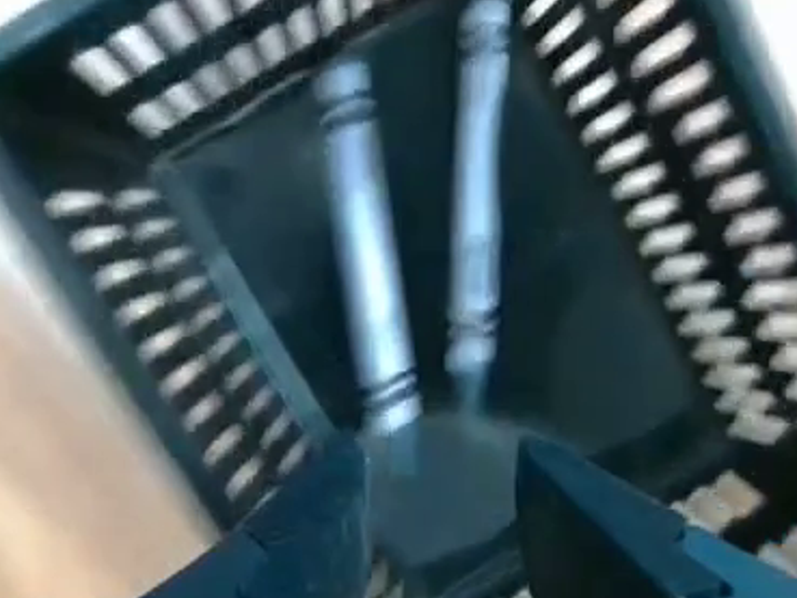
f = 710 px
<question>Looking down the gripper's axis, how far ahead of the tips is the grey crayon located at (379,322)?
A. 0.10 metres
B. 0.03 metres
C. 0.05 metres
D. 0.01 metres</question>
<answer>C. 0.05 metres</answer>
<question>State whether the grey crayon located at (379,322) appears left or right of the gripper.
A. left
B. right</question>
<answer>A. left</answer>
